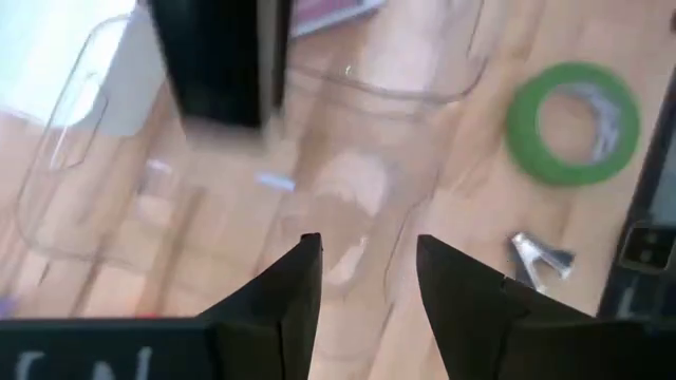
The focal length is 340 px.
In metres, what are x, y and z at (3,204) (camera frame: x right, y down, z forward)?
(-0.320, 0.010, 0.322)

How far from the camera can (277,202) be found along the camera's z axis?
1.093 ft

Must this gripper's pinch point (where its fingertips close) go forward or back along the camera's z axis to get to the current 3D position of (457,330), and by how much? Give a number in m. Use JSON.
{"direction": "back", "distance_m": 0.032}

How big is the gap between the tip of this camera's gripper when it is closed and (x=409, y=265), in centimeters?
24.0

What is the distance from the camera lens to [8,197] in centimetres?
32.3

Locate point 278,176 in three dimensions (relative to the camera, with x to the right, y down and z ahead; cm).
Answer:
(-6.1, -1.6, 33.4)

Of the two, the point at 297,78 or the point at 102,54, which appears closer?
the point at 102,54

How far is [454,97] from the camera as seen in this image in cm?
34.6

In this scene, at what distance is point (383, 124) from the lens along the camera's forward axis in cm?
34.1

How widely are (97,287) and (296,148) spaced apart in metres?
0.23

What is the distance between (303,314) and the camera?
75 millimetres

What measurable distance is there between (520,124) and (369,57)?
0.526 ft

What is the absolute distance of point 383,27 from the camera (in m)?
0.35

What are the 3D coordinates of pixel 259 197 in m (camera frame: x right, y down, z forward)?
(-0.079, 0.004, 0.333)

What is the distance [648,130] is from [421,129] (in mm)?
240

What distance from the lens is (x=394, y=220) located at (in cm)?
33.8

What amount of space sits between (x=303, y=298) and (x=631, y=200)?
1.354ft

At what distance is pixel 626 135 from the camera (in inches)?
13.00

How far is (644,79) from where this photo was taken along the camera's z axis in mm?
356

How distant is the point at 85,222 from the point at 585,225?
496 mm

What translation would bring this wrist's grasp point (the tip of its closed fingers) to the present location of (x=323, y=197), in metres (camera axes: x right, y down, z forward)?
(-0.027, -0.015, 0.226)

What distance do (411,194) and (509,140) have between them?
11.3 centimetres

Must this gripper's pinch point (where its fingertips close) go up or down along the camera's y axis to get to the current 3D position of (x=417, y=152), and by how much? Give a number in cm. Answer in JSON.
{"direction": "up", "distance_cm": 6.0}

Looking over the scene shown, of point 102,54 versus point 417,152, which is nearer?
point 102,54

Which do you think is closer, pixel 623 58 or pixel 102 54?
pixel 102 54
